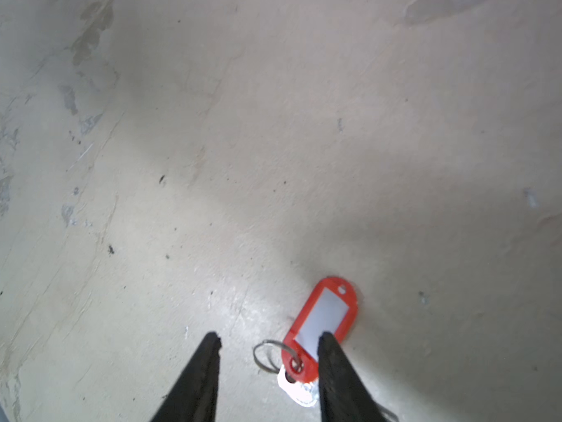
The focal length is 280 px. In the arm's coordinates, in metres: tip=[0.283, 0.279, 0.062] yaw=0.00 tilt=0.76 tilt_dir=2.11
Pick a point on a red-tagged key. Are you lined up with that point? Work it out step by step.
Red-tagged key: pixel (327, 311)
Spot straight below the gripper: (305, 322)
Gap right in the picture ≈ 0.010 m
Gap up in the picture ≈ 0.006 m
Picture right, in the arm's axes = (cos(yaw), sin(yaw)) = (cos(0.00), sin(0.00)) = (1.000, 0.000)
Picture up, in the arm's axes = (-sin(yaw), cos(yaw)) = (0.000, 1.000)
Move = gap right × picture right + gap up × picture up = 0.010 × (1.000, 0.000) + 0.006 × (0.000, 1.000) = (0.010, 0.006) m
New position = tip + move = (0.283, 0.279) + (0.010, 0.006) = (0.293, 0.285) m
Distance to move = √(0.010² + 0.006²) = 0.012 m
Lined up (within 0.02 m)? 0.012 < 0.02, so yes
